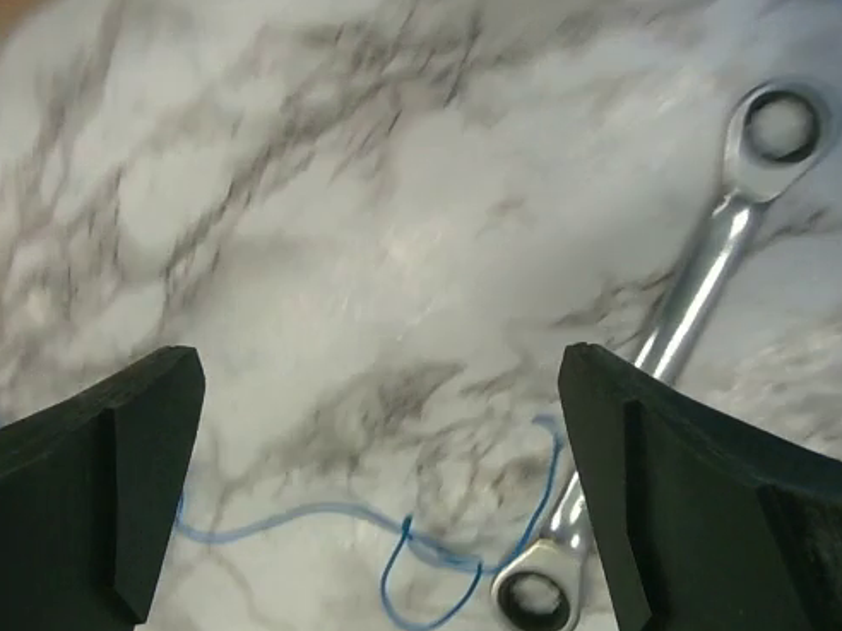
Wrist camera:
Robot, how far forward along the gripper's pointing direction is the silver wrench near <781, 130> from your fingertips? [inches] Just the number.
4.0
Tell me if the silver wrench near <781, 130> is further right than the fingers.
yes
